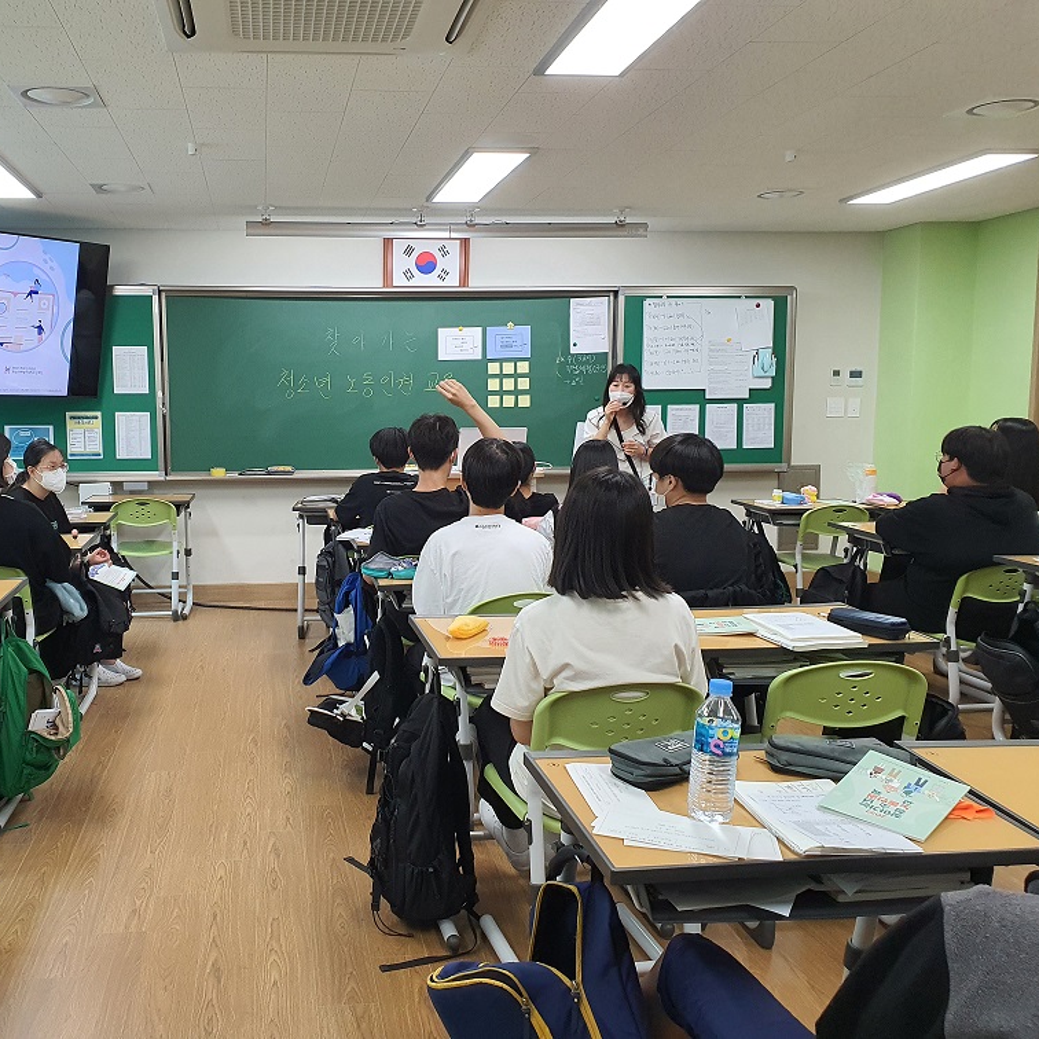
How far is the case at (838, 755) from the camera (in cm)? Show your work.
Edges: (764, 753), (912, 761)
Real size ≈ 23.0 cm
Apparent size = sqrt((912 - 764)^2 + (761 - 753)^2) = 148 px
Focal length ≈ 1040 px
Distance from the camera = focal length * real size / apparent size = 1040 * 23.0 / 148 = 161.6 cm
